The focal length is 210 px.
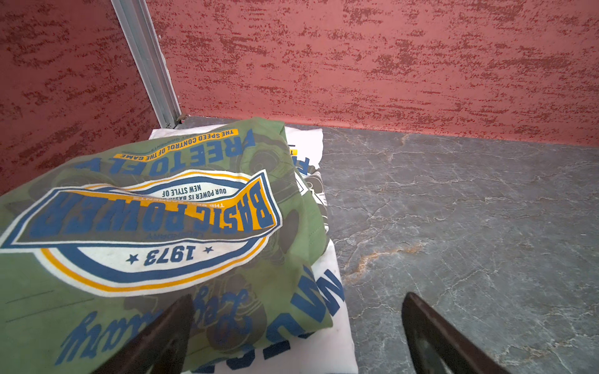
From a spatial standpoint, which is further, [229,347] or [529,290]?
[529,290]

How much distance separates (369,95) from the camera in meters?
0.407

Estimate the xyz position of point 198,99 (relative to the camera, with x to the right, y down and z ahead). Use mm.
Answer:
(-211, -171, 446)

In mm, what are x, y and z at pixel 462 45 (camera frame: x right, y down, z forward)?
(271, -214, 343)

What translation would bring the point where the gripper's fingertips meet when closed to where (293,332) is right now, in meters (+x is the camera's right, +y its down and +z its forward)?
(-0.002, 0.039, 0.043)

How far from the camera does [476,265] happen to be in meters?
0.222

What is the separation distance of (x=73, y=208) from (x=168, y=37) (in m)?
0.354

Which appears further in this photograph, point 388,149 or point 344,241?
point 388,149

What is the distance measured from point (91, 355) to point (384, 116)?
48.4 cm

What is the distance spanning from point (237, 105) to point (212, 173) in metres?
0.266

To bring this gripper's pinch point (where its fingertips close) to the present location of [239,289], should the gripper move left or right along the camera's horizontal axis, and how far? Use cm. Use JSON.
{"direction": "left", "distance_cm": 3.8}

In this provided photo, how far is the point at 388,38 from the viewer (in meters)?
0.344

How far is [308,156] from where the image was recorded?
0.952 ft

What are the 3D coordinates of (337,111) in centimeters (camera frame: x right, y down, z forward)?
(8.3, -14.2, 43.3)

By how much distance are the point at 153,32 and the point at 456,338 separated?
526mm

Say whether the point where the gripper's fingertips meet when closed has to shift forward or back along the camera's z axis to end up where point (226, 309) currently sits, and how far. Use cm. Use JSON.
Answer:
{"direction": "forward", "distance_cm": 3.9}

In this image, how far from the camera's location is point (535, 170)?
34.5 centimetres

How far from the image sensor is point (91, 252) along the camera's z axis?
14.1 cm

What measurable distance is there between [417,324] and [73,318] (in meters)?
0.184

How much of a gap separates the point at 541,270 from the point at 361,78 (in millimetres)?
346

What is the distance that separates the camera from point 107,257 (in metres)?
0.144

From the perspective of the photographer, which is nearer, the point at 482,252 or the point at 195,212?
the point at 195,212

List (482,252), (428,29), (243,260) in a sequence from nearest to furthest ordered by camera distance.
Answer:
(243,260) < (482,252) < (428,29)

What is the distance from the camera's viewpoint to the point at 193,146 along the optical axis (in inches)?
9.56

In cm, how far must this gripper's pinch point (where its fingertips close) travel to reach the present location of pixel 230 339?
6.4

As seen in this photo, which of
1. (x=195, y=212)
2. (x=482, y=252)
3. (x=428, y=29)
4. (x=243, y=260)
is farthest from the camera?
(x=428, y=29)

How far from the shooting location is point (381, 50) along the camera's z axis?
0.356 meters
